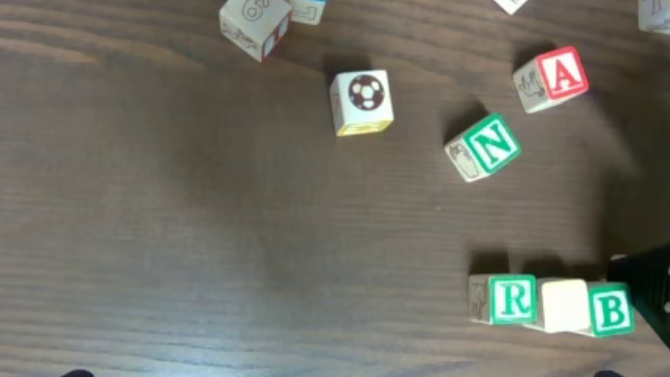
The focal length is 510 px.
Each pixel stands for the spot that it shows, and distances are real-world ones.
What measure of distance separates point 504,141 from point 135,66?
22.7cm

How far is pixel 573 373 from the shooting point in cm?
33.0

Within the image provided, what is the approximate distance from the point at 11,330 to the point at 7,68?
15.1cm

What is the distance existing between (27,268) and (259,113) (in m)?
0.160

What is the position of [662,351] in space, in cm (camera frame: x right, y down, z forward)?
(22.8, 11.3, 34.3)

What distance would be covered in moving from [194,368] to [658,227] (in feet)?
1.070

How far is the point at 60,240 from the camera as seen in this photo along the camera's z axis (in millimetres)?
289

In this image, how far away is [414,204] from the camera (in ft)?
1.073

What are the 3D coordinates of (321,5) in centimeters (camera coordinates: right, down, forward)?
(-0.8, -10.8, 30.9)

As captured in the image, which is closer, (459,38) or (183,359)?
(183,359)

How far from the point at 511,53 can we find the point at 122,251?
0.925 feet

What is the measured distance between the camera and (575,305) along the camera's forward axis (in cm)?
30.3

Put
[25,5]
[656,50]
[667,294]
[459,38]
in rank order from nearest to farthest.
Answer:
[667,294], [25,5], [459,38], [656,50]

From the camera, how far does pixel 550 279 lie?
1.011 ft

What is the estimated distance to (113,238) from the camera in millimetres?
294

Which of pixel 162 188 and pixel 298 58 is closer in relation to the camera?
pixel 162 188

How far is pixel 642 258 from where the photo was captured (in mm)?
300

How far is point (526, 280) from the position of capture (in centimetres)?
29.9

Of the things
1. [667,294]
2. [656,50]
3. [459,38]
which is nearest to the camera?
[667,294]

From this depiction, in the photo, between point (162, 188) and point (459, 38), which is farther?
point (459, 38)

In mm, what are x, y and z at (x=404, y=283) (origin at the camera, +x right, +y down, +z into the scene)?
(44, 61, 319)

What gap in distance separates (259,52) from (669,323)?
0.277 metres

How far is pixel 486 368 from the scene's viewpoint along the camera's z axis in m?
0.320
